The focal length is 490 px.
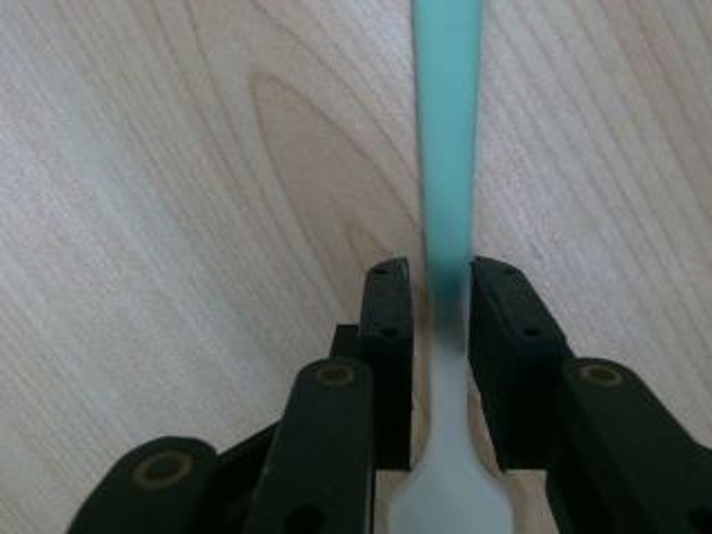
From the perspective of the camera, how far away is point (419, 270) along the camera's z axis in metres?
0.099

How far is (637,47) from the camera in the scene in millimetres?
103

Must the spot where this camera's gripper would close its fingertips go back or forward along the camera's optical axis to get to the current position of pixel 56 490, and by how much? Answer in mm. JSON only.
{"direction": "forward", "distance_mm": 24}

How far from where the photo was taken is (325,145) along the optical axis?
11.3cm

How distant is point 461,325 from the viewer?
4.09 inches

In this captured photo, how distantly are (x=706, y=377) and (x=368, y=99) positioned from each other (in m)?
0.111

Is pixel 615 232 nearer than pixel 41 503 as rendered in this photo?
Yes

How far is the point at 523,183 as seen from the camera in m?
0.111

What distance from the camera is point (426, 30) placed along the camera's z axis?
4.05 inches

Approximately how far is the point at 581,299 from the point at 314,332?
0.067 meters

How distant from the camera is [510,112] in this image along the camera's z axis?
0.355 feet

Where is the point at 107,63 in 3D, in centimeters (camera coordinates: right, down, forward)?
(-5.4, -4.5, 11.2)

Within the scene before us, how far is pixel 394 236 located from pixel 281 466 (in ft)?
0.228

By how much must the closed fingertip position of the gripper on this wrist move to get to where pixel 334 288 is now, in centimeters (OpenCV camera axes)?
(-2.4, -0.1, 0.8)

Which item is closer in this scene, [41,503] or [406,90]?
[406,90]

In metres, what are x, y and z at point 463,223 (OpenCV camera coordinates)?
(0.023, -0.009, 0.103)

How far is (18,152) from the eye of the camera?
0.385 ft

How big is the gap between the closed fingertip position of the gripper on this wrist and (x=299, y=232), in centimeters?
3.6

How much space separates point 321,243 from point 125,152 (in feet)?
0.161

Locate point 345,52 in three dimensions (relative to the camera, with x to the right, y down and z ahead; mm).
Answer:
(-2, -48, 108)

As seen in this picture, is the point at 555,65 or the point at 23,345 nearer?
the point at 555,65

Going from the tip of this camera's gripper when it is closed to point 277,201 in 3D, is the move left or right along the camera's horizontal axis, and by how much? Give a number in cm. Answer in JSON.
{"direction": "left", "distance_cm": 3.7}

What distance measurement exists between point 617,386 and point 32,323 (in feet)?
0.428

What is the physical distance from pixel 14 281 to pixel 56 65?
0.170 feet

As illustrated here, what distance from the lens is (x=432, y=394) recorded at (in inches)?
4.41
